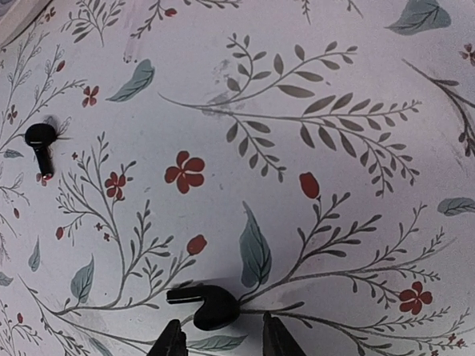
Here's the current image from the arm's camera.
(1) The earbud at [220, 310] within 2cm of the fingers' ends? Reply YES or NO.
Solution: YES
